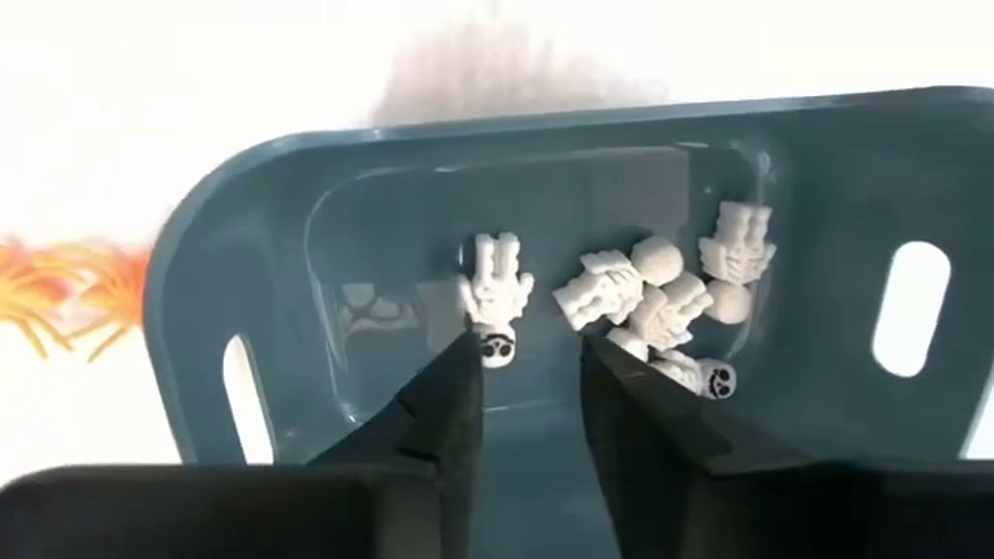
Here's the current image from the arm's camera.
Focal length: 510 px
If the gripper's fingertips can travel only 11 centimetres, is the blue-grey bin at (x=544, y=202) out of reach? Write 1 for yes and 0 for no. 0
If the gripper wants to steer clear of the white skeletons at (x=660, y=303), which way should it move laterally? left
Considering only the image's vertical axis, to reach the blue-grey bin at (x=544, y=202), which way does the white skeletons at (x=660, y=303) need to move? up
